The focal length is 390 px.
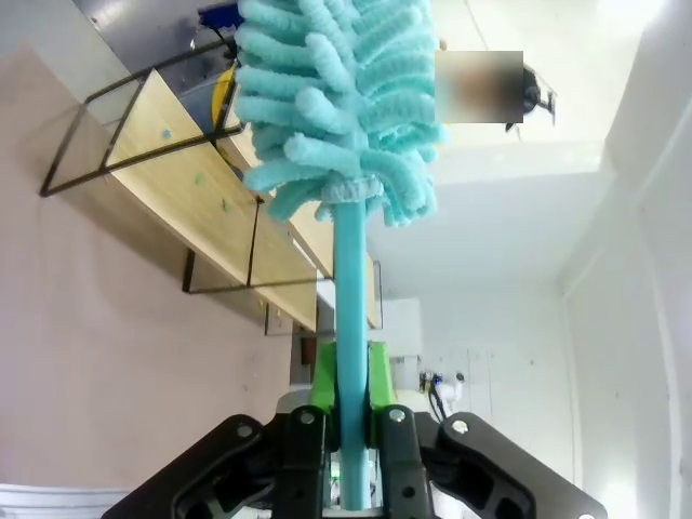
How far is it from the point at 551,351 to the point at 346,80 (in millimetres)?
3810

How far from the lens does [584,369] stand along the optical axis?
290.3 cm

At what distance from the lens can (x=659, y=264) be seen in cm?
167.4

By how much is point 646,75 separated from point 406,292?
291.0cm

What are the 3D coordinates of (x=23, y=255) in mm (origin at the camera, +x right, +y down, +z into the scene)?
(-454, -14, 417)

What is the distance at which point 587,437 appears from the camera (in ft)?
8.947

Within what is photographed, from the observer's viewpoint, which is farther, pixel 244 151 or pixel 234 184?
pixel 234 184

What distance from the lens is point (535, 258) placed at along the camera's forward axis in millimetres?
3125

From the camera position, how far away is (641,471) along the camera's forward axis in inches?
67.14

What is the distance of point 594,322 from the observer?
269.3cm

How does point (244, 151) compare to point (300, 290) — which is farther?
point (300, 290)

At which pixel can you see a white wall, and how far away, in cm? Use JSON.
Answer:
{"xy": [508, 325], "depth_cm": 349.6}

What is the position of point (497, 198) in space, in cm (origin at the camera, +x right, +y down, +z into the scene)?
(101.1, -44.9, 247.0)

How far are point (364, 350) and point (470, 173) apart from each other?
2.373 metres

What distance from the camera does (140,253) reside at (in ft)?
2.212

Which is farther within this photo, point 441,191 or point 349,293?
point 441,191

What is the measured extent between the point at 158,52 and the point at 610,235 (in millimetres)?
2925

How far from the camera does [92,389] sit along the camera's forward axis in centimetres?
51.8
